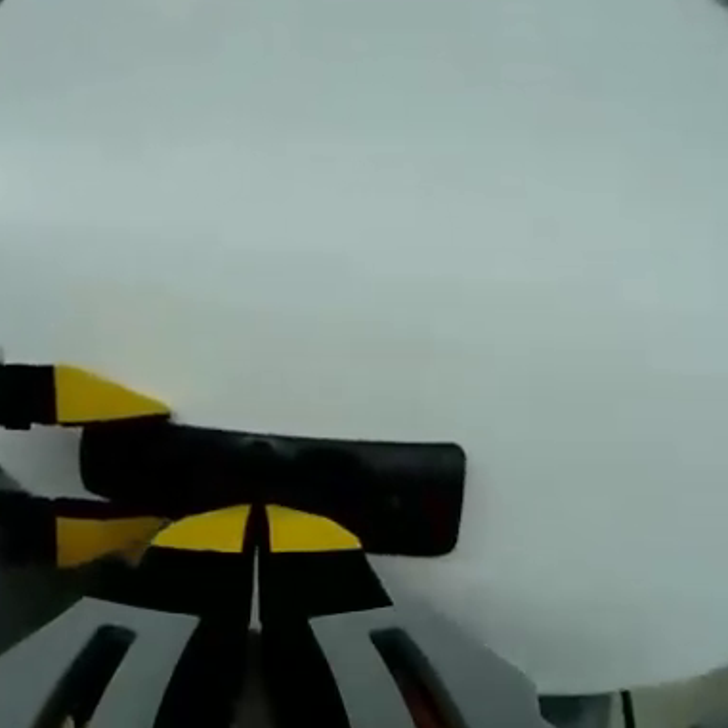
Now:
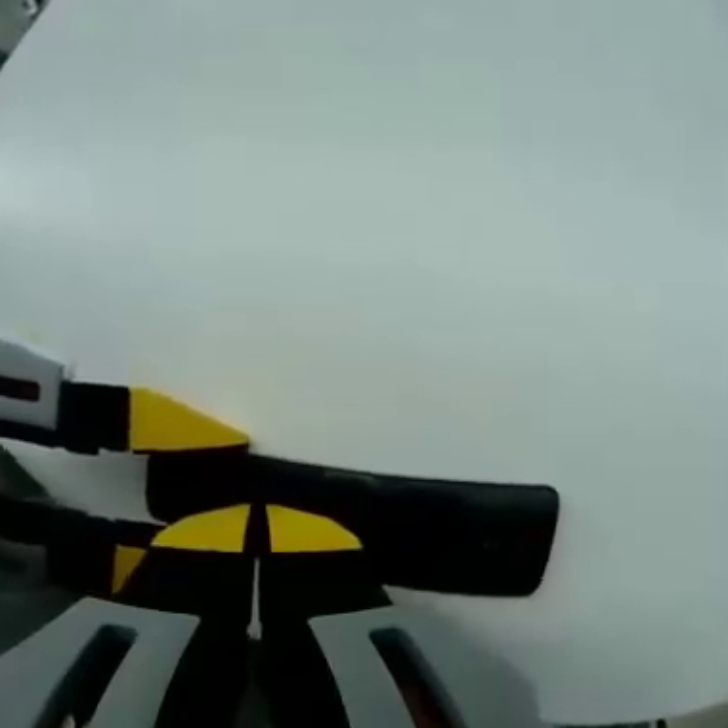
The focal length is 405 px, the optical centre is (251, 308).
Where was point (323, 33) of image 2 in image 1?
[263, 24]
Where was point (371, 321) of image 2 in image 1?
[291, 303]
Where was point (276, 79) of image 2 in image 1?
[214, 69]
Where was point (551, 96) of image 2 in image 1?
[485, 83]
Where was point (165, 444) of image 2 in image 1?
[88, 416]
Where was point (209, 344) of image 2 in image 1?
[140, 327]
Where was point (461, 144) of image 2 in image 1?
[387, 130]
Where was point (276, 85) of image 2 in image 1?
[213, 75]
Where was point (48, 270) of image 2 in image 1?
out of view
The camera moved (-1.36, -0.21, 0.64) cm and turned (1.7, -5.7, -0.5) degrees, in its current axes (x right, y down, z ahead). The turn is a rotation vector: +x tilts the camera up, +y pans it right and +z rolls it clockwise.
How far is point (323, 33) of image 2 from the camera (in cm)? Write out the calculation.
Same point in image 1: (263, 24)
Lens distortion: too large to triangulate
Depth: about 18.8 cm
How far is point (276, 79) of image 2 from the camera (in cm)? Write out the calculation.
Same point in image 1: (214, 69)
Lens distortion: too large to triangulate
Depth: about 19.5 cm
